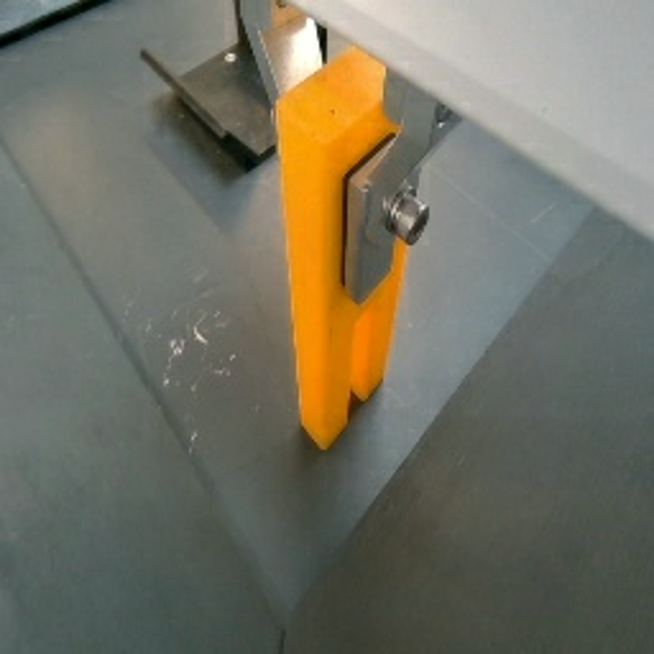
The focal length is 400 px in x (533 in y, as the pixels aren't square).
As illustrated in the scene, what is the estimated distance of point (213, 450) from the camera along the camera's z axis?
22.2 cm

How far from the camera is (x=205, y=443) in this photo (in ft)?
0.74

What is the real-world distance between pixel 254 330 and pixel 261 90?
19.2 cm

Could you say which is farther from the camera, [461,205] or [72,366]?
[461,205]

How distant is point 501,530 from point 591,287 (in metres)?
0.14

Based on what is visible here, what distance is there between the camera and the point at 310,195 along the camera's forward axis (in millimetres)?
123

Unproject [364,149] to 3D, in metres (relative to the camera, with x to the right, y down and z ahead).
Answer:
(0.013, -0.040, 0.119)

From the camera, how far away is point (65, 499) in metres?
0.16

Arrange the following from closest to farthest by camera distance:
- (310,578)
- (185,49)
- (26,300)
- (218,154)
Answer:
(310,578) < (26,300) < (218,154) < (185,49)

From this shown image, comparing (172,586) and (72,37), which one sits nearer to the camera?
(172,586)

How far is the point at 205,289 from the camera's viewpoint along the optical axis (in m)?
0.27

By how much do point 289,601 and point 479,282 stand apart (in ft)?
0.63

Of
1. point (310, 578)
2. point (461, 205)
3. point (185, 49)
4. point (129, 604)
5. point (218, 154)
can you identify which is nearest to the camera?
point (129, 604)

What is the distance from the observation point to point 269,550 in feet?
0.66

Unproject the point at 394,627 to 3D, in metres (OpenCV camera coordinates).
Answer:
(0.028, 0.083, 0.146)

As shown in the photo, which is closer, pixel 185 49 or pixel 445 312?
pixel 445 312

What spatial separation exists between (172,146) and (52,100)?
0.13 metres

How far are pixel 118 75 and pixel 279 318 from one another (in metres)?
0.28

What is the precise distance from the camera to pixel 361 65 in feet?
0.39

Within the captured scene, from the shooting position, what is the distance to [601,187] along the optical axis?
2.45 inches

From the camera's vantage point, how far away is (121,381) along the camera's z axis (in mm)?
217

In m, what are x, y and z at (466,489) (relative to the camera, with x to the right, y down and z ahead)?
(0.064, 0.053, 0.172)
